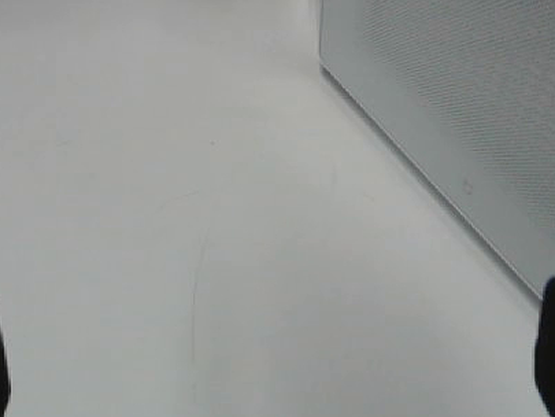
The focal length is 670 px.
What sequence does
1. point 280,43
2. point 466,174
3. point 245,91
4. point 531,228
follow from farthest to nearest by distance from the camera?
point 280,43 → point 245,91 → point 466,174 → point 531,228

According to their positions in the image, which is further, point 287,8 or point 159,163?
point 287,8

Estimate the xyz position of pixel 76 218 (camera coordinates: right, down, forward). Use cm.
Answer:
(-13.6, 0.7, 45.6)

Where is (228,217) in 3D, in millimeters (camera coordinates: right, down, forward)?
(-33, 6, 456)

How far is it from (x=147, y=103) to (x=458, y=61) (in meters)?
0.250

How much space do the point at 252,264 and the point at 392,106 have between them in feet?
0.488

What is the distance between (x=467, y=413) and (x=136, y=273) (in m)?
0.212

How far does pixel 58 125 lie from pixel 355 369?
290 mm

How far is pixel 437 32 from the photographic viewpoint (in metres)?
0.393

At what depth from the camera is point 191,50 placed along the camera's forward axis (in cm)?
56.9

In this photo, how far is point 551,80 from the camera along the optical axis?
1.078ft

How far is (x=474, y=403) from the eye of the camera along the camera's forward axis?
1.227ft

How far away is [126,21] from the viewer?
59.4 centimetres

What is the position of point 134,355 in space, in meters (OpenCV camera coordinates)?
(-0.082, 0.085, 0.393)

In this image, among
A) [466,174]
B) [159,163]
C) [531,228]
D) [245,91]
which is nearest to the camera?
[531,228]

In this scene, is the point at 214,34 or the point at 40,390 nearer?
the point at 40,390

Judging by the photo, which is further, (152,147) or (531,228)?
(152,147)

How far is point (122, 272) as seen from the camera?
42.9 centimetres

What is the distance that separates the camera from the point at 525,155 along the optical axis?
365mm

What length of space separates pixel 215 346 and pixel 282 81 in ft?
0.779

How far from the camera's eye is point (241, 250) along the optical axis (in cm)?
43.9

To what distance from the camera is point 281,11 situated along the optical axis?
60.2cm

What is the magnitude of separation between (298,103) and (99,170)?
160mm
